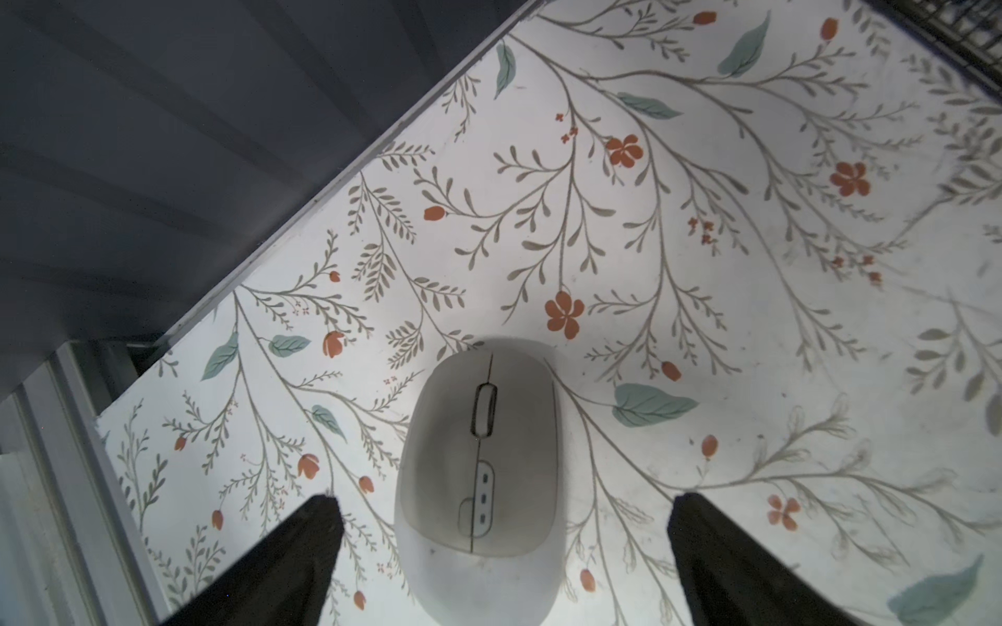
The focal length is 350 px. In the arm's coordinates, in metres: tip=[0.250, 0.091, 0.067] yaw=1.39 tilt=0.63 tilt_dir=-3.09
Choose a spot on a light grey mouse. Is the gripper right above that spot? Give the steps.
Light grey mouse: at (478, 466)
Where the gripper would land: (515, 475)
Offset right in the picture ~ -0.014 m
Offset up in the picture ~ 0.003 m
Picture right, in the arm's axes = (cos(yaw), sin(yaw)) = (cos(1.39), sin(1.39)) = (0.180, 0.984)
Picture up, in the arm's axes = (-sin(yaw), cos(yaw)) = (-0.984, 0.180)
Move = offset right * picture right + offset up * picture up = -0.014 * (0.180, 0.984) + 0.003 * (-0.984, 0.180) = (-0.005, -0.013) m
Goal = tip + move = (0.250, 0.091) + (-0.005, -0.013) = (0.245, 0.078) m
Length of the move = sqrt((-0.005)**2 + (-0.013)**2) = 0.014 m
Lined up (within 0.02 m)? 0.014 < 0.02, so yes
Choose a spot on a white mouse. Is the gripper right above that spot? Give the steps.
White mouse: at (478, 522)
Where the gripper would land: (515, 475)
Offset right in the picture ~ -0.013 m
Offset up in the picture ~ -0.015 m
Picture right, in the arm's axes = (cos(yaw), sin(yaw)) = (cos(1.39), sin(1.39)) = (0.180, 0.984)
Picture up, in the arm's axes = (-sin(yaw), cos(yaw)) = (-0.984, 0.180)
Move = offset right * picture right + offset up * picture up = -0.013 * (0.180, 0.984) + (-0.015) * (-0.984, 0.180) = (0.012, -0.015) m
Goal = tip + move = (0.250, 0.091) + (0.012, -0.015) = (0.262, 0.076) m
Length of the move = sqrt(0.012**2 + (-0.015)**2) = 0.019 m
Lined up (within 0.02 m)? 0.019 < 0.02, so yes
